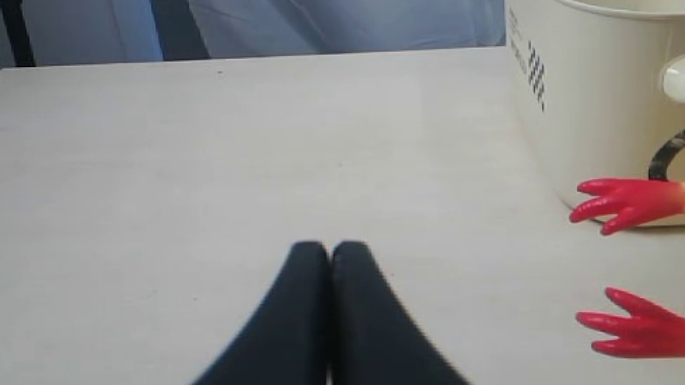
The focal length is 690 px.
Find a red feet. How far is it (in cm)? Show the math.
Pixel: (654, 332)
Edges: (635, 358), (653, 303)
Apparent span = sqrt((653 - 635)^2 + (358 - 303)^2) = 58 px
Real span ≈ 2.1 cm
Depth = focal length * real span / apparent span = 690 * 2.1 / 58 = 25.0 cm
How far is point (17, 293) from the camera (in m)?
0.422
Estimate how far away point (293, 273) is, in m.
0.101
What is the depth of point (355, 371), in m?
0.078
